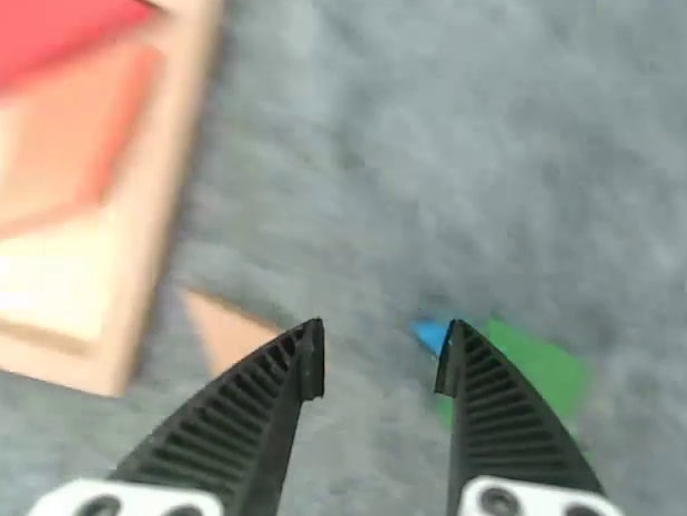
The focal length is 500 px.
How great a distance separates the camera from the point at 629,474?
0.172m

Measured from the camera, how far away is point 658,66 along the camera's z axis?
155mm

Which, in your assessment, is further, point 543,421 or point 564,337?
point 564,337

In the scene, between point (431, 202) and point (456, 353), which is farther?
point (431, 202)

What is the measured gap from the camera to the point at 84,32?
13.7 cm

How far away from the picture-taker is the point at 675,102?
15.7 cm

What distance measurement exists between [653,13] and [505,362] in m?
0.125

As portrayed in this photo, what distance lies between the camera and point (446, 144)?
0.508ft

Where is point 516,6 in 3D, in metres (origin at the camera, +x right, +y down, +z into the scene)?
(0.053, -0.077, 0.151)

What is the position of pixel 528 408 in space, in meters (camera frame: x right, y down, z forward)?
(0.035, 0.029, 0.095)

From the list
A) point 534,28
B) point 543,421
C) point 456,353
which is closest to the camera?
point 543,421

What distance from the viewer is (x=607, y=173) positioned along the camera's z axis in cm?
15.8

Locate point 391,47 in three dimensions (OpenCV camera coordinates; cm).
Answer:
(1.4, -6.3, 15.0)

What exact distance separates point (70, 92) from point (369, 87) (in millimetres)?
83

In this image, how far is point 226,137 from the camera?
0.496ft

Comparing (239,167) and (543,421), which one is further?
(239,167)

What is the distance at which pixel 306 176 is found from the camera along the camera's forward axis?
0.154m

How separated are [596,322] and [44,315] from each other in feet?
0.567

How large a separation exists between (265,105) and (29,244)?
0.262ft

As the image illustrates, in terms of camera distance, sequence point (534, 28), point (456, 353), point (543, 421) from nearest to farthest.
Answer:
point (543, 421), point (456, 353), point (534, 28)

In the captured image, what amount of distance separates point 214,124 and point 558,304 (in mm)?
123

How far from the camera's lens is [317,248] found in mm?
156

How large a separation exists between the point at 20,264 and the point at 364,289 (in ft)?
0.334
